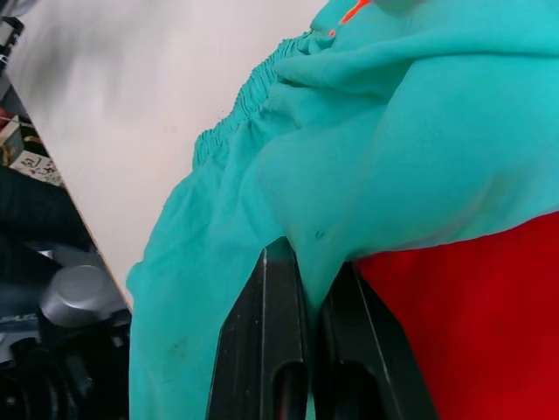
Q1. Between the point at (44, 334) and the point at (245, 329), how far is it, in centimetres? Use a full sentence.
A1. The straight-line distance between the point at (245, 329) and the point at (44, 334) is 46.7 cm.

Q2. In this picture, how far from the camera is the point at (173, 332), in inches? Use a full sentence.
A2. The point at (173, 332) is at a depth of 4.7 in.

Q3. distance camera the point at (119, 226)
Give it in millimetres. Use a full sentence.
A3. In camera coordinates, the point at (119, 226) has a depth of 267 mm.

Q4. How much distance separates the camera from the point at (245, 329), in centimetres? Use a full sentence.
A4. The range from the camera to the point at (245, 329) is 6.2 cm.

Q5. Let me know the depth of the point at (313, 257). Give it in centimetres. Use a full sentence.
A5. The depth of the point at (313, 257) is 7.0 cm.

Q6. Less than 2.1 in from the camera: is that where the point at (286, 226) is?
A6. No

